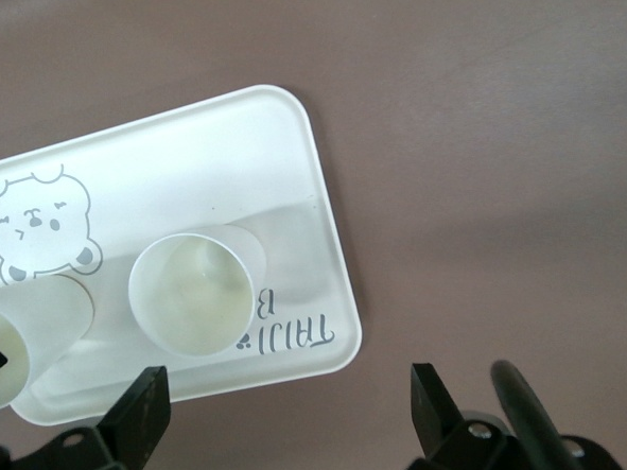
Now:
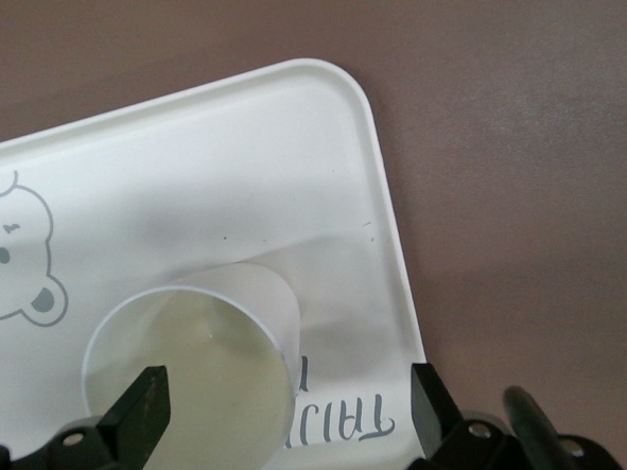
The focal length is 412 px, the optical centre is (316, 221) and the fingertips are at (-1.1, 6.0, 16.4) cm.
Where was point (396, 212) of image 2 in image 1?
[328, 189]
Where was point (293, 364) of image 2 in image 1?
[263, 295]
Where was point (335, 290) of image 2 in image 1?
[290, 242]
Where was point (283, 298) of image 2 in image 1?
[255, 249]
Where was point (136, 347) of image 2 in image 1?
[156, 285]
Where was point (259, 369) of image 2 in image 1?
[239, 298]
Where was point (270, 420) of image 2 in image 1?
[248, 334]
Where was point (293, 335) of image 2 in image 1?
[262, 275]
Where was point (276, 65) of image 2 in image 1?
[242, 89]
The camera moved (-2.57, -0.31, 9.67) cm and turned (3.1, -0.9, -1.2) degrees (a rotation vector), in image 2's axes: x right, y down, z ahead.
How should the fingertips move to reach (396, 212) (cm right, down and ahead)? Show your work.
Same point in image 1: (328, 189)
Lens distortion: small
With the camera's turn undone = (328, 189) rotated by (-3.1, 0.9, 1.2) degrees = (335, 212)
Parallax in x = 335 - 396 = -61 px
Pixels from centre = 335 - 316 = 19 px
Depth = (focal length * move right - pixels from centre * move ahead) / parallax = (412 * (-2.57) - 19 * 9.67) / (-61) = (-1058.84 - 183.73) / (-61) = -1242.57 / (-61) = 20.4 cm
Right of the camera = (x - centre x) * depth / focal length = (396 - 316) * 20.4 / 412 = 4.0 cm
Down from the camera = (y - centre y) * depth / focal length = (212 - 221) * 20.4 / 412 = -0.4 cm
Offset = (right, down, depth) - fingertips = (4.0, -0.4, 20.4) - (-1.1, 6.0, 16.4) = (5.1, -6.4, 4.0) cm
Would closing now pinch that exact spot? no
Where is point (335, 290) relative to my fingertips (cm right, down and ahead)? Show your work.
Same point in image 1: (290, 242)
Lens distortion: small
With the camera's turn undone = (290, 242) rotated by (-3.1, 0.9, 1.2) degrees = (296, 264)
Parallax in x = 296 - 335 = -39 px
Pixels from centre = 296 - 316 = -20 px
Depth = (focal length * move right - pixels from centre * move ahead) / parallax = (412 * (-2.57) - (-20) * 9.67) / (-39) = (-1058.84 - (-193.4)) / (-39) = -865.44 / (-39) = 22.2 cm
Right of the camera = (x - centre x) * depth / focal length = (335 - 316) * 22.2 / 412 = 1.0 cm
Down from the camera = (y - centre y) * depth / focal length = (290 - 221) * 22.2 / 412 = 3.7 cm
Offset = (right, down, depth) - fingertips = (1.0, 3.7, 22.2) - (-1.1, 6.0, 16.4) = (2.1, -2.3, 5.8) cm
Would closing now pinch that exact spot? no
